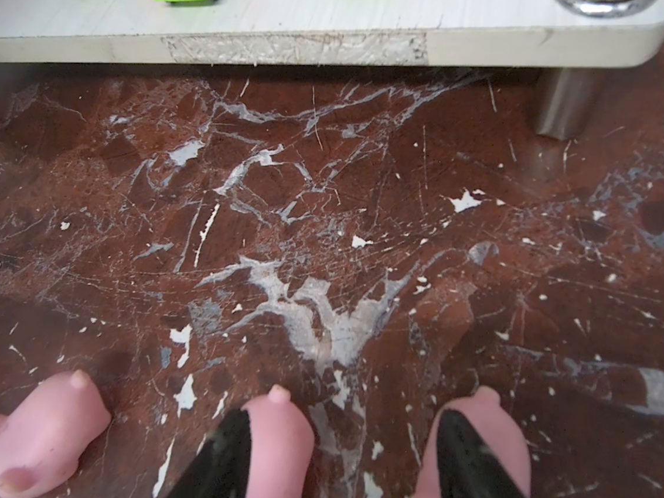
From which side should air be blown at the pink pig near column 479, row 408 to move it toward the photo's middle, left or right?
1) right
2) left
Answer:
1
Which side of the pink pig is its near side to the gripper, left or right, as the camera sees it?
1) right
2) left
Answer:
2
